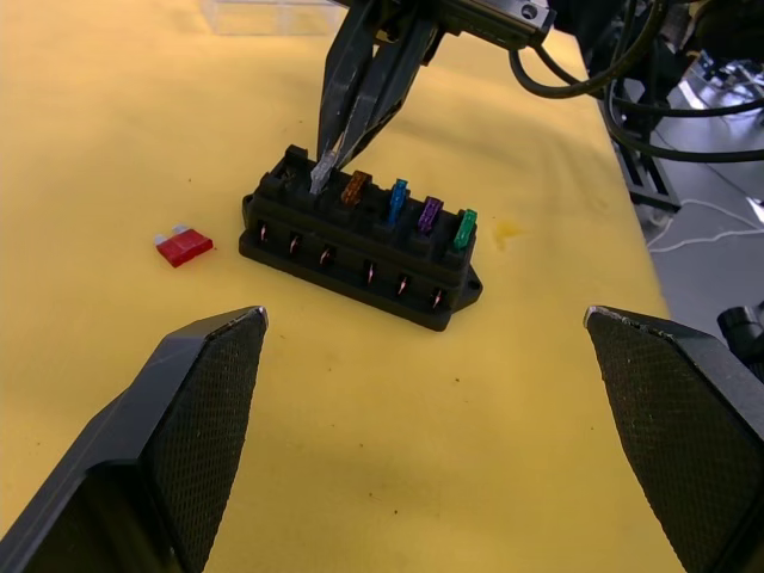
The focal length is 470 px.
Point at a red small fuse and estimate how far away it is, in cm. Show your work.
Position in the image: (186, 244)
Opposite edges: (161, 254), (199, 234)
Apparent span = √((199 − 161)² + (254 − 234)²) = 43 px
Real span ≈ 1.8 cm
Distance = focal length × real span / apparent span = 470 × 1.8 / 43 = 19.7 cm
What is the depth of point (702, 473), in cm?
6.6
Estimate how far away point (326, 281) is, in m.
0.198
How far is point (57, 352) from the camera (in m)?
0.162
